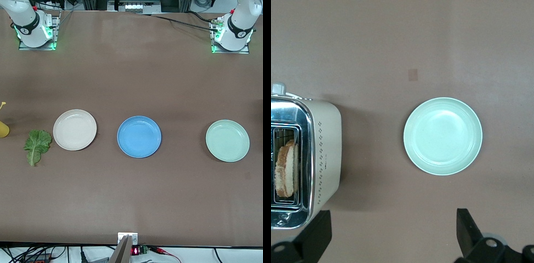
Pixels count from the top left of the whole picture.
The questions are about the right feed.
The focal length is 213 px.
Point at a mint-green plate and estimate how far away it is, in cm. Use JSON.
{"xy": [442, 136], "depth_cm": 55.3}
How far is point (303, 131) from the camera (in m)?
0.375
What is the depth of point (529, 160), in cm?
56.7
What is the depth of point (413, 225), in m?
0.586
